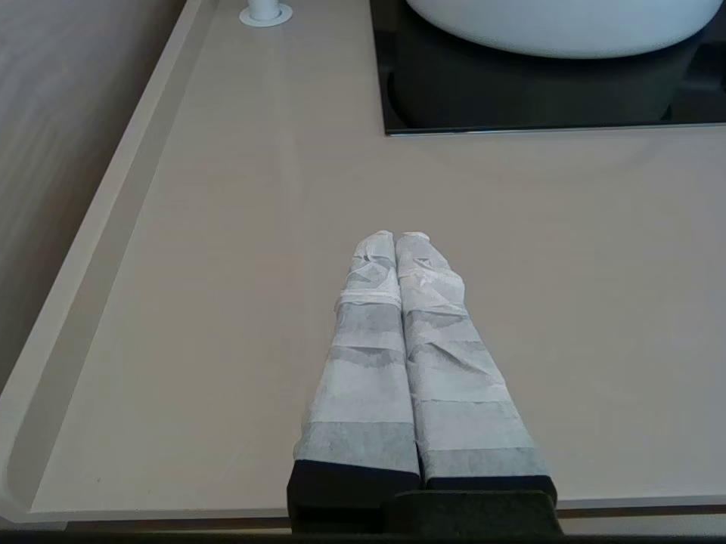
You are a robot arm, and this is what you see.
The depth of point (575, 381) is 10.3in.
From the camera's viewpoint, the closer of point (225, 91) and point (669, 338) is point (669, 338).
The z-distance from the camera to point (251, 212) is 13.2in.
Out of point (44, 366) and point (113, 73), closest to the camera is point (44, 366).
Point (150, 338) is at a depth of 10.7in.
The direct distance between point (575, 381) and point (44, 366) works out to 10.8in.
